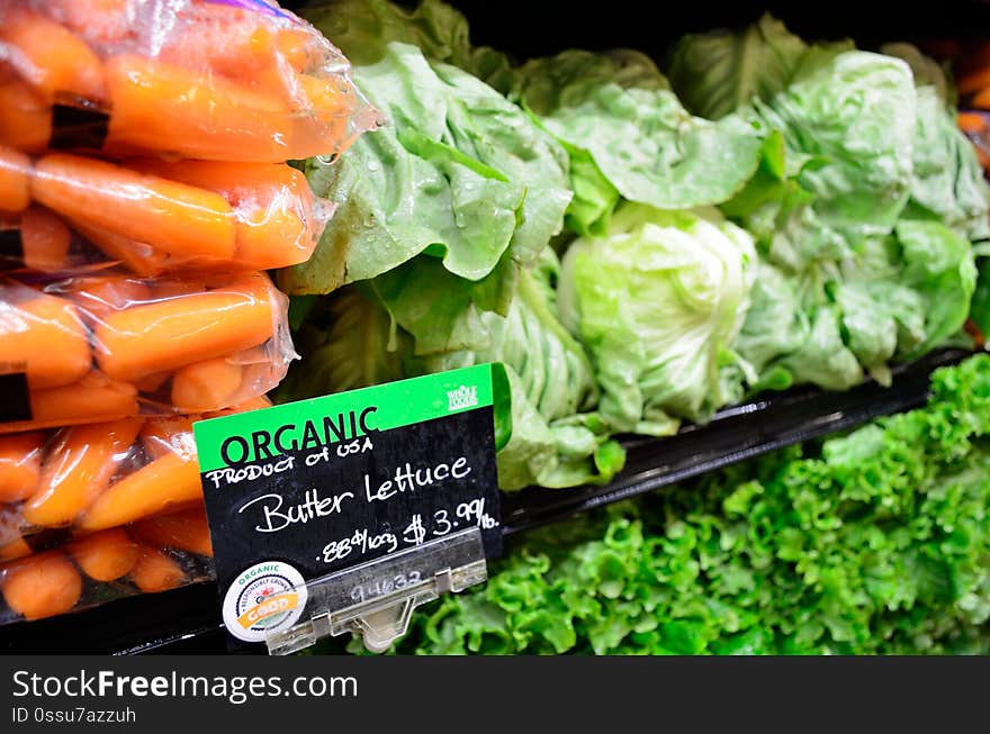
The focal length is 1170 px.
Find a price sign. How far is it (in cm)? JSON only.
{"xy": [344, 488], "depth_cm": 38.6}
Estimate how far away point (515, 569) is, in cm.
49.8
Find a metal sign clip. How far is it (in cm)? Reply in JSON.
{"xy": [384, 592], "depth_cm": 40.5}
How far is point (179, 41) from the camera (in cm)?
32.5
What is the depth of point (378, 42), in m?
0.44
